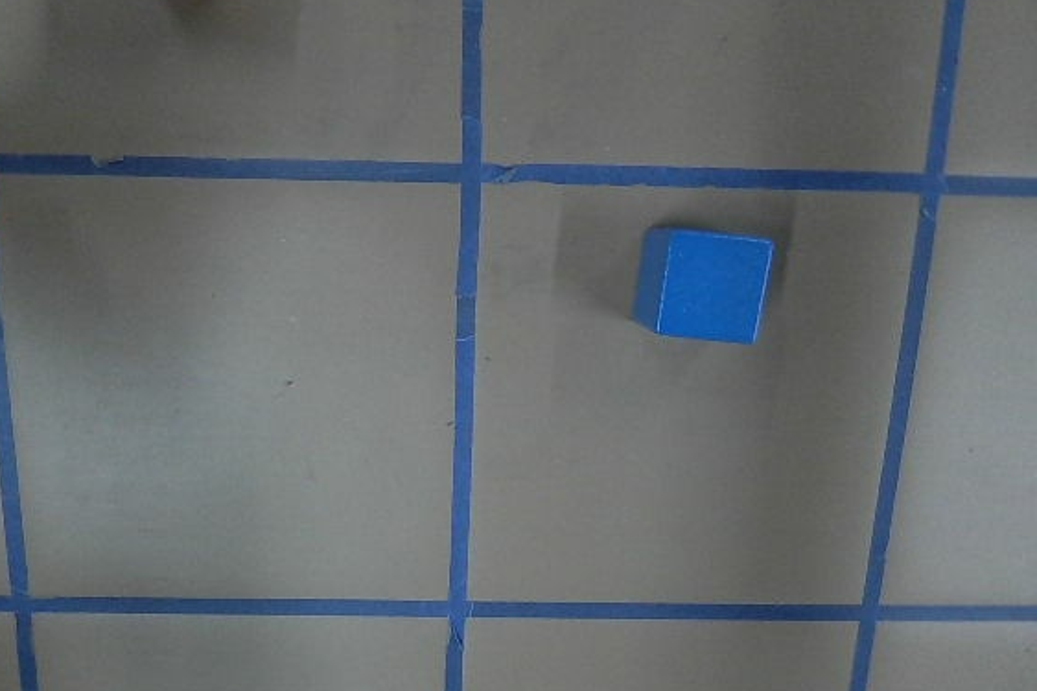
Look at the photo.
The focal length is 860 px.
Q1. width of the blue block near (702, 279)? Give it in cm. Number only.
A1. 6.1

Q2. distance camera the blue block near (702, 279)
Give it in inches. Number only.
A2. 15.8

